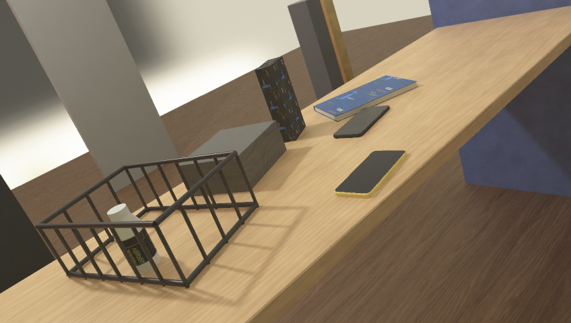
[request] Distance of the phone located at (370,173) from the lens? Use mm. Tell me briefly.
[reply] The camera is 721 mm from the phone located at (370,173).
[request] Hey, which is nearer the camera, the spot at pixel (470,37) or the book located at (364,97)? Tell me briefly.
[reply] The closer one is the book located at (364,97).
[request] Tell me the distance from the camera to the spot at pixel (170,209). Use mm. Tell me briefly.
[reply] That's 595 mm.
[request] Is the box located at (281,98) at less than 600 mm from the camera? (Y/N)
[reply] N.
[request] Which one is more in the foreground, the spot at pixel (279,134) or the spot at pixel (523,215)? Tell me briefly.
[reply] The spot at pixel (279,134) is closer to the camera.
